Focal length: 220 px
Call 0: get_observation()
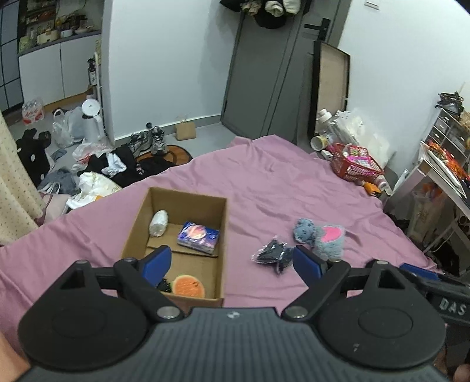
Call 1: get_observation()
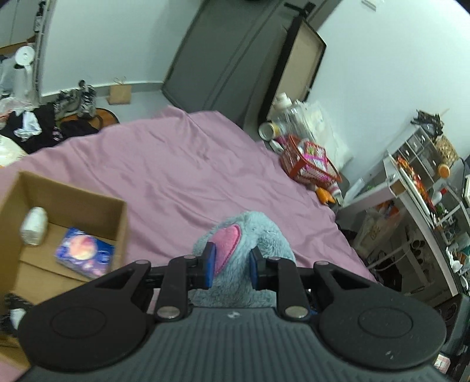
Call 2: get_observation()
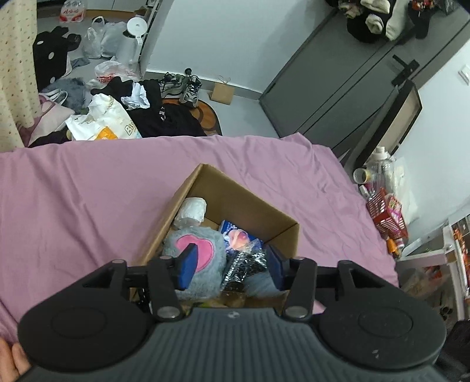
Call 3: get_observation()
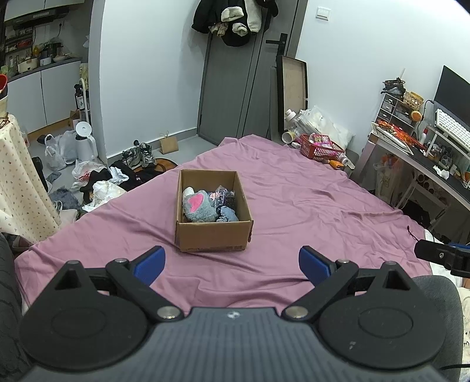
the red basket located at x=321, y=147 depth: 87 centimeters.
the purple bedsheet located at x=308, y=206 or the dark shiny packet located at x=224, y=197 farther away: The purple bedsheet.
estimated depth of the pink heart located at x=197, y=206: 49 centimeters.
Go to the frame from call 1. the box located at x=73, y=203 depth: 20 centimeters.
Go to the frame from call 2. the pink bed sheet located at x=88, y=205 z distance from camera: 24 centimeters.
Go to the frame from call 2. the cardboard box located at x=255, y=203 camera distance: 27 centimeters.
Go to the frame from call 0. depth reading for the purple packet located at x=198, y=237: 39 centimeters.
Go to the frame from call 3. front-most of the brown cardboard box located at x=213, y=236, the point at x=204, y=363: The point at x=204, y=363.
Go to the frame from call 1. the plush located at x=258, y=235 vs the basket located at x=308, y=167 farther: The basket.
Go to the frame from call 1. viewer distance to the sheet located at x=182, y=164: 41 centimeters.
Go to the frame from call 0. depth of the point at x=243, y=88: 146 centimeters.
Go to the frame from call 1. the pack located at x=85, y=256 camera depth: 21 centimeters.
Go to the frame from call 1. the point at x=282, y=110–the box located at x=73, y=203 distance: 67 centimeters.
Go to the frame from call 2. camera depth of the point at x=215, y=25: 90 centimeters.
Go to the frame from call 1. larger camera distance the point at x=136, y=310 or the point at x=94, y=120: The point at x=94, y=120.
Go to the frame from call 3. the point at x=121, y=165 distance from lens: 117 centimeters.
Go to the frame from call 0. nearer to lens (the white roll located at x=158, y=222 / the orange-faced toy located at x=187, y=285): The orange-faced toy.
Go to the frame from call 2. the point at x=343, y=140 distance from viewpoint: 109 centimeters.
